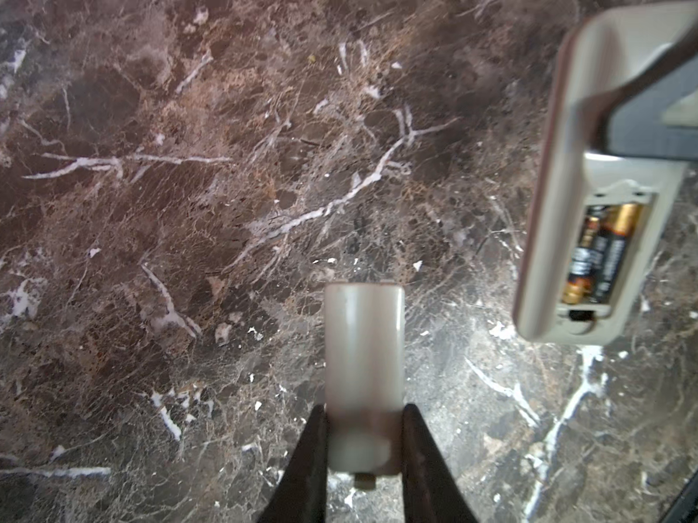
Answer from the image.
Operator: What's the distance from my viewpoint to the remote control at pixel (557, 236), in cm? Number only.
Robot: 11.9
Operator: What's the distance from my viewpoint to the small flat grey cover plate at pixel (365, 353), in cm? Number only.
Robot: 8.9
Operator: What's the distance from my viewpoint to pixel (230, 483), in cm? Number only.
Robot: 23.1
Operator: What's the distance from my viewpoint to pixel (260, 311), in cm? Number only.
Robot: 24.0
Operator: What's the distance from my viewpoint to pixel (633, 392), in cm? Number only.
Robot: 22.2
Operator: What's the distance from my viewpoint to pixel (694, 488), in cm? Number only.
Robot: 21.5
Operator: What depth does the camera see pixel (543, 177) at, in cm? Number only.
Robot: 11.5
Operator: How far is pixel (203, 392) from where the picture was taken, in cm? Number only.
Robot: 23.7
